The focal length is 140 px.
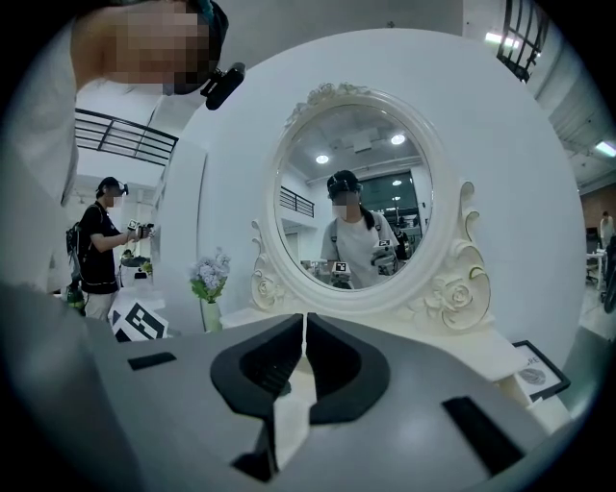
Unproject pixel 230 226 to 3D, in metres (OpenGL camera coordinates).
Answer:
(-0.367, 0.078, -0.621)

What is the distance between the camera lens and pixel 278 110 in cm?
50.3

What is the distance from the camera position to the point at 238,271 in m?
0.58

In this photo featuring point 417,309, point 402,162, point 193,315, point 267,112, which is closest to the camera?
point 417,309

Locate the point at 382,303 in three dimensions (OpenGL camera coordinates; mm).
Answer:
(154, -128, -278)

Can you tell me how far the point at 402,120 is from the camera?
26.7 centimetres

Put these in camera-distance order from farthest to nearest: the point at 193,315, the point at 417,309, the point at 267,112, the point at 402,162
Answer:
the point at 193,315
the point at 267,112
the point at 402,162
the point at 417,309

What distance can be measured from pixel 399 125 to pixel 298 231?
43.2 centimetres

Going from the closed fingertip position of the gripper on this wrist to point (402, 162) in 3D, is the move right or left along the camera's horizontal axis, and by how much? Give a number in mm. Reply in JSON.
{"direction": "right", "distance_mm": 249}

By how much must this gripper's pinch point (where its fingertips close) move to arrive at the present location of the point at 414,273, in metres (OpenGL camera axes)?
(0.215, -0.007, -0.145)

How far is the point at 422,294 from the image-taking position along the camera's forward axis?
0.25 m

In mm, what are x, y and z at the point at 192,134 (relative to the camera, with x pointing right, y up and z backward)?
(-1439, 1346, -1241)

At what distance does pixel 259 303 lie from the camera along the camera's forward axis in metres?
0.47

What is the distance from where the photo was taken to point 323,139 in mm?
428

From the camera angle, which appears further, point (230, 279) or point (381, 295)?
point (230, 279)

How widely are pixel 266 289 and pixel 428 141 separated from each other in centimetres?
58.9

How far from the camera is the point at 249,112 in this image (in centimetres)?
63.2

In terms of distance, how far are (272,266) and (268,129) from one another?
58.0 cm

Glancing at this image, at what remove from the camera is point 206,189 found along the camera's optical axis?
2.692 ft

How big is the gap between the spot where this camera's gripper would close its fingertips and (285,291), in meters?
0.33

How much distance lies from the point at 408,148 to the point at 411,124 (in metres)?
0.06

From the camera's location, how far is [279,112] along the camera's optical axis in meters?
0.50

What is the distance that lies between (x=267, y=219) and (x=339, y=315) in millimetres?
366

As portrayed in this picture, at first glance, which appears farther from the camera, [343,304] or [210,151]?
[210,151]

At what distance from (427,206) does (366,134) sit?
0.917ft

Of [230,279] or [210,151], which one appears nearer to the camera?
[230,279]

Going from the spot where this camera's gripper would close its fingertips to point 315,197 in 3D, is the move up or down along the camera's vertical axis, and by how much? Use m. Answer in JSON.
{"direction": "up", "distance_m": 0.200}
